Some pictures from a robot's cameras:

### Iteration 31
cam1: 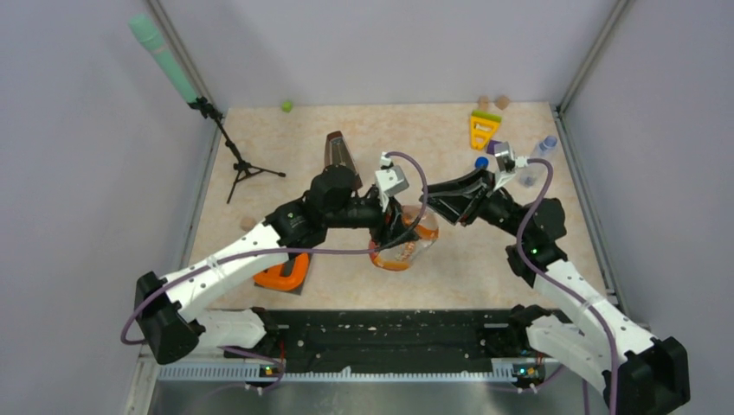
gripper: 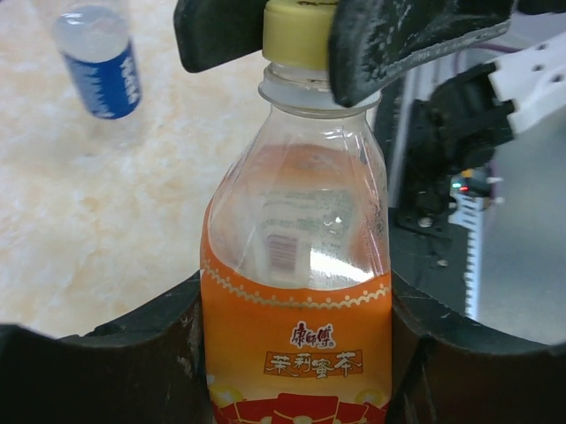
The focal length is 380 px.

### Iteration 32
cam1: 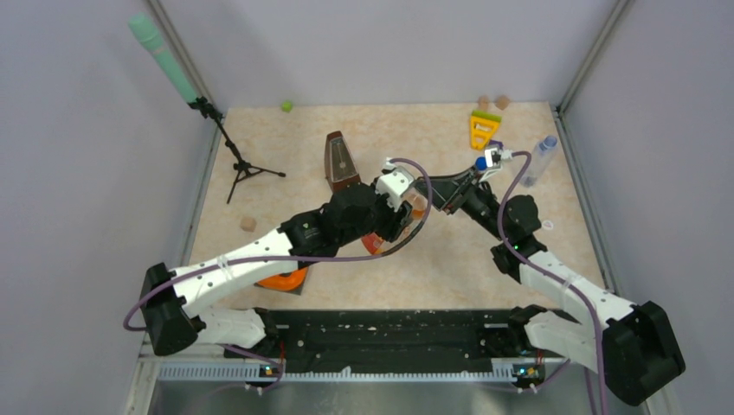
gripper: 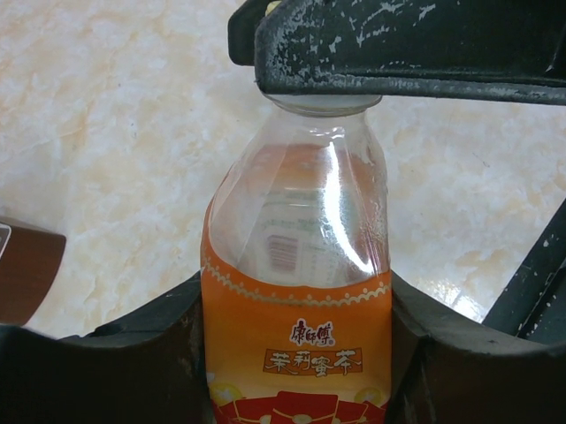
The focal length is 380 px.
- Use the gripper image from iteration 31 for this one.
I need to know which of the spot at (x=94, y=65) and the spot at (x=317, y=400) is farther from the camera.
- The spot at (x=94, y=65)
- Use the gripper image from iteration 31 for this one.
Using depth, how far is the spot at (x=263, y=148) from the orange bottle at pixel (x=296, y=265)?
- 3.1 cm
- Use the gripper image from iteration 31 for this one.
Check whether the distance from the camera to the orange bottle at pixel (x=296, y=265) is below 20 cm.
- Yep
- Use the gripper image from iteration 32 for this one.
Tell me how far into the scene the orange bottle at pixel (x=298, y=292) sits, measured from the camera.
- 8.9 cm
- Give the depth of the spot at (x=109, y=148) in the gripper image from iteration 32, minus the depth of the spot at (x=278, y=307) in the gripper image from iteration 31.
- 33.0 cm
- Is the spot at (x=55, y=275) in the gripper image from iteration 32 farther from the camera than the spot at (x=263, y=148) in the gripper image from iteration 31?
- Yep
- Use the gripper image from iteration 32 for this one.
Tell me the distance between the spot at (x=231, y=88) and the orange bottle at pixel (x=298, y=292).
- 38.4 cm
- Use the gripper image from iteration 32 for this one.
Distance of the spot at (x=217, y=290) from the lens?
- 9.6 cm
